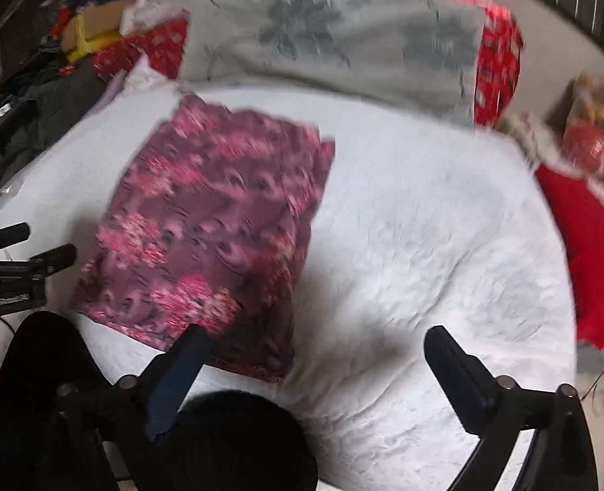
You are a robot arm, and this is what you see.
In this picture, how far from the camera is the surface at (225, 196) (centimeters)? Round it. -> Approx. 21 centimeters.
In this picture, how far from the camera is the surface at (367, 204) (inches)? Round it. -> Approx. 10 inches.
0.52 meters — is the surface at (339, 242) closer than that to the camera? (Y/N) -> Y.
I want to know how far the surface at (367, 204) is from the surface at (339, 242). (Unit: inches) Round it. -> Approx. 2 inches.
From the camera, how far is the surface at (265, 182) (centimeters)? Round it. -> Approx. 22 centimeters.
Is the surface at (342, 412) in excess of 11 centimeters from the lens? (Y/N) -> Y.
